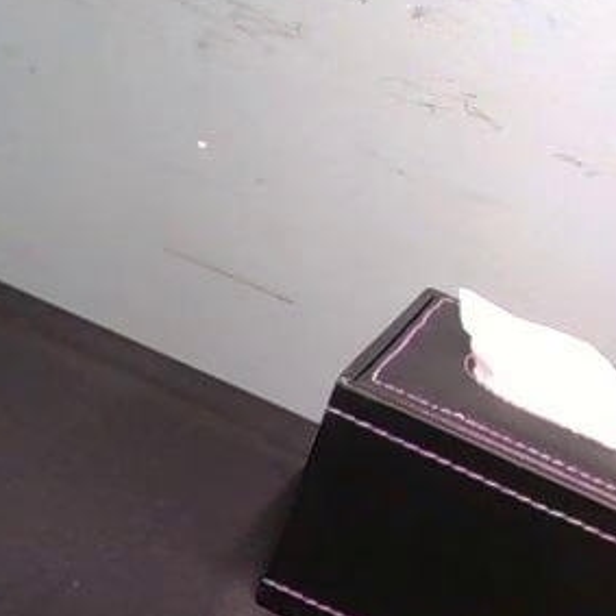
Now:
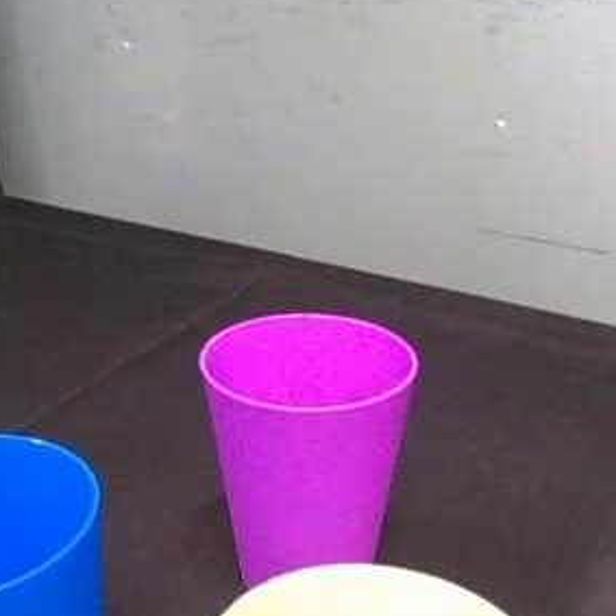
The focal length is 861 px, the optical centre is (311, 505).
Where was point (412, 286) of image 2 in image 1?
[47, 308]
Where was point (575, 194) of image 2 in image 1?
[267, 236]
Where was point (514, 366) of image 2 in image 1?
[128, 428]
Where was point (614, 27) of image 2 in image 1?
[321, 77]
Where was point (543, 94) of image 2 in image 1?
[245, 126]
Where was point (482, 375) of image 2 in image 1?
[87, 434]
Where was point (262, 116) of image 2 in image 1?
out of view
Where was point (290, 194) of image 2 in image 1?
out of view
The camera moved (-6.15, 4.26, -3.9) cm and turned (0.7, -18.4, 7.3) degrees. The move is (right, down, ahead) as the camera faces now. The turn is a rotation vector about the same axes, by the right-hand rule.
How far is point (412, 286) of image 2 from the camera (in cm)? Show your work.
Match in image 1: (47, 308)
Lens distortion: small
Without the rotation = (47, 308) rotated by (-0.7, 18.4, -7.3) degrees = (310, 344)
Parallax in x = 310 − 412 = -102 px
Pixels from centre = 310 − 311 = -1 px
Depth = (focal length × move right − pixels from centre × move ahead) / parallax = (861 × (-6.15) − (-1) × (-3.9)) / (-102) = (-5295.15 − 3.9) / (-102) = -5299.05 / (-102) = 52.0 cm
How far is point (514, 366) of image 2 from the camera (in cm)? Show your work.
Match in image 1: (128, 428)
Lens distortion: small
Without the rotation = (128, 428) rotated by (-0.7, 18.4, -7.3) degrees = (399, 446)
Parallax in x = 399 − 514 = -115 px
Pixels from centre = 399 − 311 = 88 px
Depth = (focal length × move right − pixels from centre × move ahead) / parallax = (861 × (-6.15) − 88 × (-3.9)) / (-115) = (-5295.15 − (-343.2)) / (-115) = -4951.95 / (-115) = 43.1 cm
